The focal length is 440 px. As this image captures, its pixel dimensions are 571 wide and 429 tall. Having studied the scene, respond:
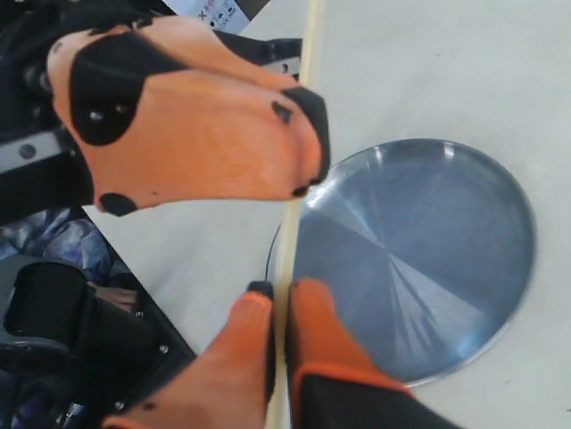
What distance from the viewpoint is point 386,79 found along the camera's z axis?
595mm

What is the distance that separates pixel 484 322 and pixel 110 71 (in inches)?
13.24

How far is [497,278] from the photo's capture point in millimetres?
364

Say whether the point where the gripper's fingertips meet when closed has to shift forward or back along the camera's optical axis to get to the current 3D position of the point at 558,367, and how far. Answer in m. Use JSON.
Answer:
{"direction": "forward", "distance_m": 0.190}

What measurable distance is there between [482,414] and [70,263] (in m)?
0.393

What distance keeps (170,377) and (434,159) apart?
0.360m

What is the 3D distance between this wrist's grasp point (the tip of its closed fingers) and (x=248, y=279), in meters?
0.403

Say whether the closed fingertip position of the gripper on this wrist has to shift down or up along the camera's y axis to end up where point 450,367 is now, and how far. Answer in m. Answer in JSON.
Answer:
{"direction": "down", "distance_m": 0.101}

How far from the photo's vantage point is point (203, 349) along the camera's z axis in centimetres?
49.1

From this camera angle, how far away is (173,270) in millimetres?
601

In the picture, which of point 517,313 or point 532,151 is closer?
point 517,313

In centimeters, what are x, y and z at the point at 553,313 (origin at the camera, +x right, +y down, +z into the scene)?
(20.1, 8.7, 33.1)

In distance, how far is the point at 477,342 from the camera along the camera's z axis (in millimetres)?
343

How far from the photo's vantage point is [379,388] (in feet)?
0.229

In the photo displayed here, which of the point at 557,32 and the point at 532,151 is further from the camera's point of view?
the point at 557,32

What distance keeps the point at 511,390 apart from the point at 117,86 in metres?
0.332

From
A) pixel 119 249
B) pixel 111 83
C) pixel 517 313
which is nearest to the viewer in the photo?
pixel 111 83

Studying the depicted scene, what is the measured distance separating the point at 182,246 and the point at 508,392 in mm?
435

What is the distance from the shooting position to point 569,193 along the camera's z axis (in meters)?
0.376

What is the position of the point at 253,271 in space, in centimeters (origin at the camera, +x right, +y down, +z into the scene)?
(-3.6, 8.8, 51.9)

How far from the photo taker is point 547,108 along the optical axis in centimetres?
43.5

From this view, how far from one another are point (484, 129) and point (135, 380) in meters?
0.457

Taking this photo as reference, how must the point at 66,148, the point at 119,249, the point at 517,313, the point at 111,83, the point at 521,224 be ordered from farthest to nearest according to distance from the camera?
the point at 119,249 → the point at 521,224 → the point at 517,313 → the point at 66,148 → the point at 111,83

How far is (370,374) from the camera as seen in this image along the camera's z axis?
0.074 m

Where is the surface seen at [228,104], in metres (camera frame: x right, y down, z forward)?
(-0.015, -0.024, 0.116)

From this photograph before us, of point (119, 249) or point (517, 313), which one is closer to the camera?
point (517, 313)

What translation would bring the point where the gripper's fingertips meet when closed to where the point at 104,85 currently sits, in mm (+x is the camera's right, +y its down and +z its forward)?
(-49, -63, 3)
